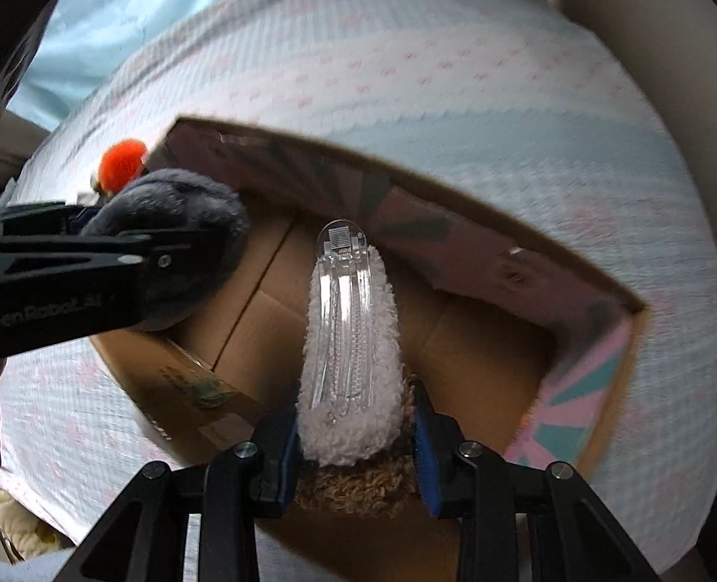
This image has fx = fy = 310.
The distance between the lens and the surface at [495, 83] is 0.231 metres.
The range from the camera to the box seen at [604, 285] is 0.098 metres.
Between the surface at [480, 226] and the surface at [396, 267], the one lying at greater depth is the surface at [396, 267].
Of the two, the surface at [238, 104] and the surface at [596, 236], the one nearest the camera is the surface at [596, 236].
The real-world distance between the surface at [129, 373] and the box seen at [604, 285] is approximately 0.234 metres.
